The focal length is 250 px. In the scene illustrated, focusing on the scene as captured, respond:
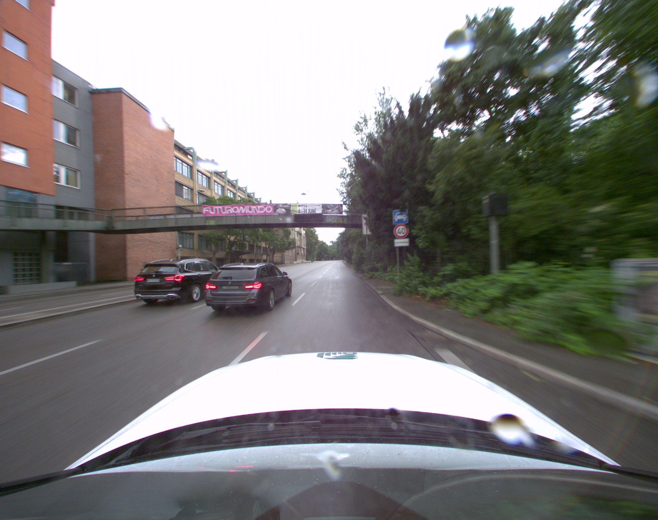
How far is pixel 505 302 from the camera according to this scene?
5672mm

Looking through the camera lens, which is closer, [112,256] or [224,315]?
[224,315]

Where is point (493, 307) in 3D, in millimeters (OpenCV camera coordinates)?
(3750, 1129, 5782)

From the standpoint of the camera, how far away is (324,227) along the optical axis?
24070 mm

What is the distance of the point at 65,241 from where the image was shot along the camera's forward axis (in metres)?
26.2

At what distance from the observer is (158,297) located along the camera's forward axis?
25.6 feet

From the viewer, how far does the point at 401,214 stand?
10446mm

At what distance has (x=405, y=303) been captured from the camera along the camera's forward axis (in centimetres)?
794

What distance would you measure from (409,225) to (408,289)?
2.88 m

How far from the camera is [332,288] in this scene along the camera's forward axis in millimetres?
12962

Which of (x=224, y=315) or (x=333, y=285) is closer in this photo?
(x=224, y=315)

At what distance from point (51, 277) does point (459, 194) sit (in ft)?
94.7

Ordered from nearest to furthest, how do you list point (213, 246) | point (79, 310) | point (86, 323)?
point (86, 323), point (79, 310), point (213, 246)

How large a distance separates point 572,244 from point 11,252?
3074 centimetres

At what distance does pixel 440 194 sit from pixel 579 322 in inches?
190

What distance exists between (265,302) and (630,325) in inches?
290

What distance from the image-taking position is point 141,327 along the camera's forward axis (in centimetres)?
582

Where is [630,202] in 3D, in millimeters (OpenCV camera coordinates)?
(9183, -1697, 7614)

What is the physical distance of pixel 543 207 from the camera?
726cm

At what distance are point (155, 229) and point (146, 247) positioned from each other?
24.7 feet

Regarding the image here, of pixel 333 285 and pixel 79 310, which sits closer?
pixel 79 310

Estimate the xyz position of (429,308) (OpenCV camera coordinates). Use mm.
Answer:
(2762, 1420, 7070)

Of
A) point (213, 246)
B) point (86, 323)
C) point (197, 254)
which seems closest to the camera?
point (86, 323)
